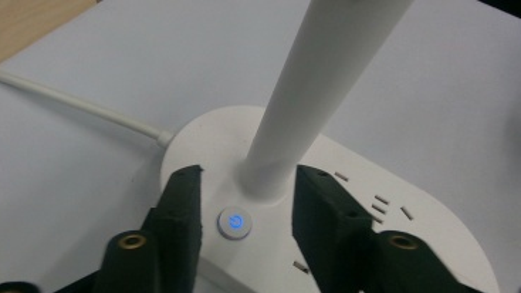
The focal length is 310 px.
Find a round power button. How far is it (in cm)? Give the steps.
Pixel: (233, 218)
Edges: (222, 211), (246, 236)
Apparent span = √((246 - 222)² + (236 - 211)²) = 35 px
Actual span ≈ 1.6 cm
Depth = focal length × actual span / apparent span = 310 × 1.6 / 35 = 14.2 cm
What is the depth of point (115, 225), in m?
0.17
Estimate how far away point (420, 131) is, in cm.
23.7
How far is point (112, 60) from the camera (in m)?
0.23
